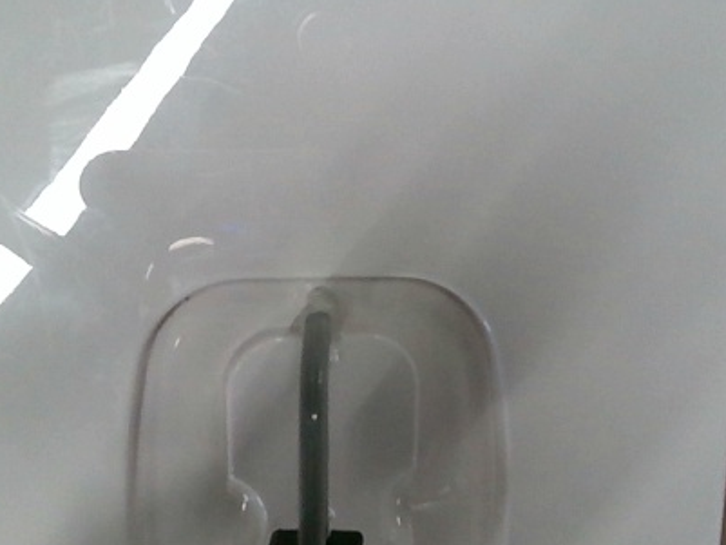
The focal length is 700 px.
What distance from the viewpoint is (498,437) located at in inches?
7.20

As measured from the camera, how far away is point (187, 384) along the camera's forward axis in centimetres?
17.6

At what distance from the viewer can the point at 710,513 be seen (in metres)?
0.19

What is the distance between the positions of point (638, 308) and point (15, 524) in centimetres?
16.5

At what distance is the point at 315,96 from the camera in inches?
6.70

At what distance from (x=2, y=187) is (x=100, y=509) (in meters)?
0.08

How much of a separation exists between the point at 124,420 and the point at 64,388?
1.6 cm

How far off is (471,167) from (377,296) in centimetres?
4.0

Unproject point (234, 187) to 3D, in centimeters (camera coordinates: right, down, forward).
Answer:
(-3.1, -2.0, 17.2)

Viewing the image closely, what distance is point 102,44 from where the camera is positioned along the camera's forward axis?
16.2 cm

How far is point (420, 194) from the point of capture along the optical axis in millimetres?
176

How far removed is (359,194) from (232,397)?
0.06m

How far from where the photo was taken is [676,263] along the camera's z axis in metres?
0.18

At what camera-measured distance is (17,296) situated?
16.4 centimetres

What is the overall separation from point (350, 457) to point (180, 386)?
48 millimetres

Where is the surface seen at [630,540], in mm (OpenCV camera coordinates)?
(72, 72, 186)

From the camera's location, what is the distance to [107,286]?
170 mm

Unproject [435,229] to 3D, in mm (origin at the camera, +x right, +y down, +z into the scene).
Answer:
(18, -11, 178)
